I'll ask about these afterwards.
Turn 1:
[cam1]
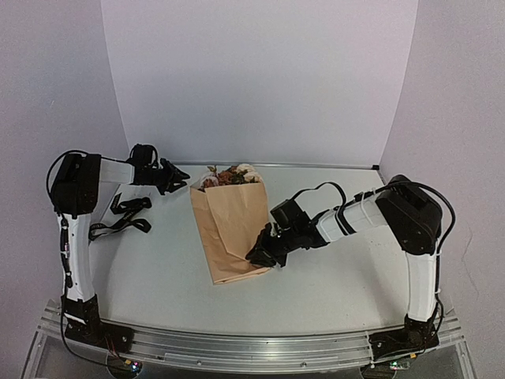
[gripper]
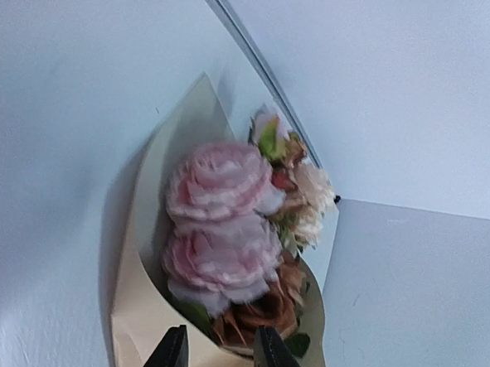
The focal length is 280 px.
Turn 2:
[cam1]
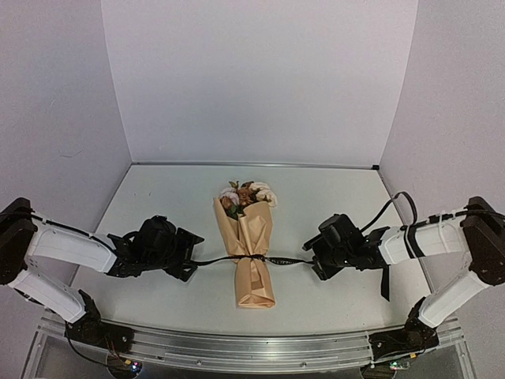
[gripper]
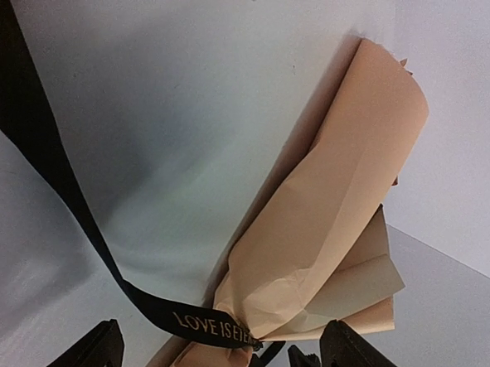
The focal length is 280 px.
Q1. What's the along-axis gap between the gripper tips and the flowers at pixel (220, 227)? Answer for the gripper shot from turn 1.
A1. roughly 7.0cm

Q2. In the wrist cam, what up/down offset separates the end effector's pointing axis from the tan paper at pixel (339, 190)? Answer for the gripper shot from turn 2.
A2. up 1.4cm

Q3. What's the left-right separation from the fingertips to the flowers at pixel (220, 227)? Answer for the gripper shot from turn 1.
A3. left 0.3cm

